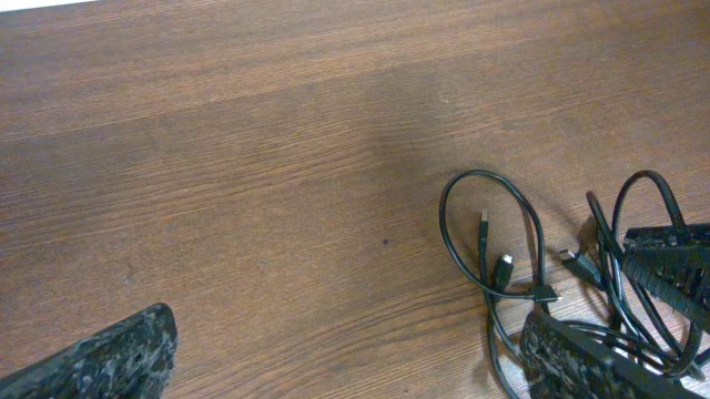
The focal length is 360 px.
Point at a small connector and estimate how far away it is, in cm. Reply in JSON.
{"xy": [578, 264], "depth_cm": 34.6}
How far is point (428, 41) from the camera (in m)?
0.415
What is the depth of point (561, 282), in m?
0.345
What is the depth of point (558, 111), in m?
0.408
